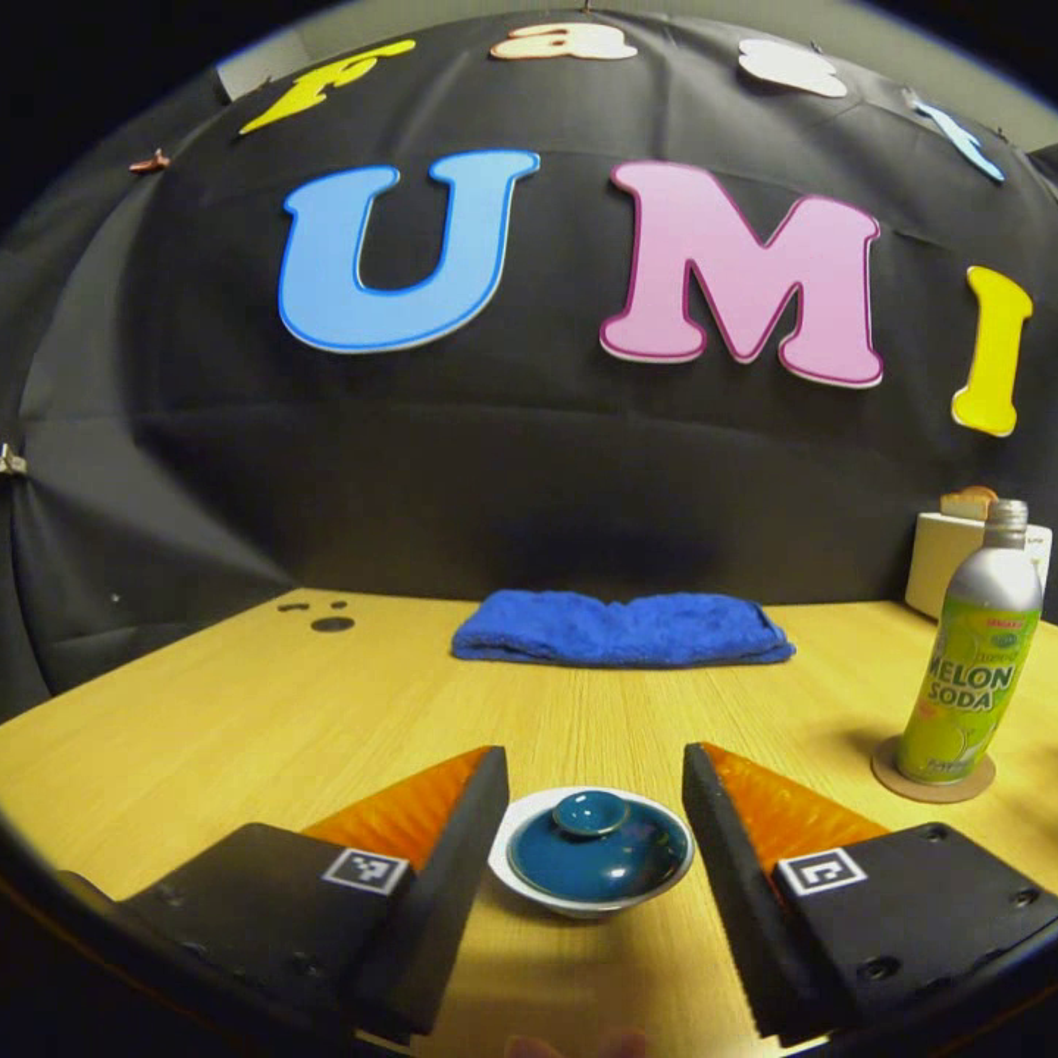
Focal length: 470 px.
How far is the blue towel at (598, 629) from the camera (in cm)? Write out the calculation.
Real span ≈ 31.9 cm
Opposite edges: (460, 627), (782, 632)
Span in pixels = sqrt((782 - 460)^2 + (632 - 627)^2) = 322 px
Distance = focal length * real span / span in pixels = 470 * 31.9 / 322 = 46.6 cm
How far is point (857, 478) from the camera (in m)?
0.53
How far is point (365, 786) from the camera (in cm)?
21.2
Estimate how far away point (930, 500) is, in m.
0.54
